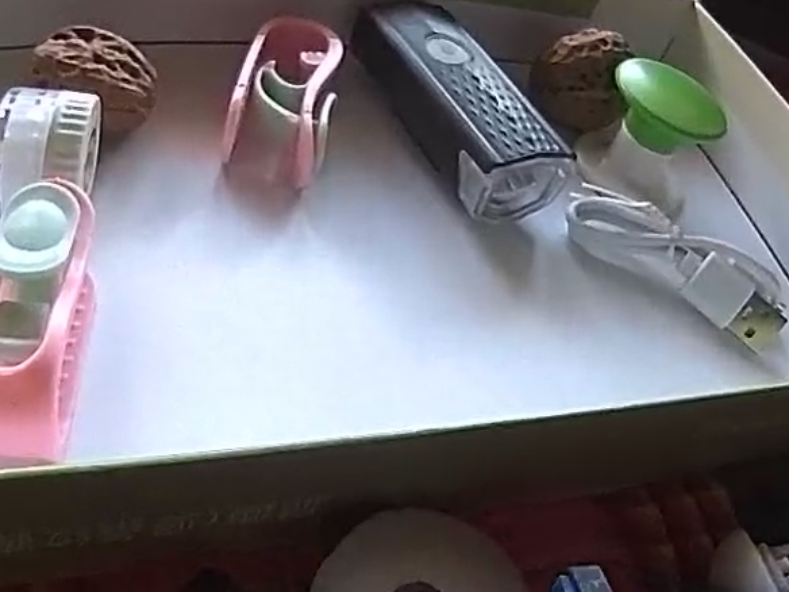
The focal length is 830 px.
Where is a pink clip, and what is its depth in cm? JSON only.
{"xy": [293, 58], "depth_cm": 19.1}
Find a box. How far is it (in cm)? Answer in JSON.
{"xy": [345, 345], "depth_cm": 16.3}
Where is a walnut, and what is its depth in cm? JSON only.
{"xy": [83, 58], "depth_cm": 15.6}
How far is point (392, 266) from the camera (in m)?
0.178
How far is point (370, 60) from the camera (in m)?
0.201
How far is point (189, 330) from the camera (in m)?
0.154
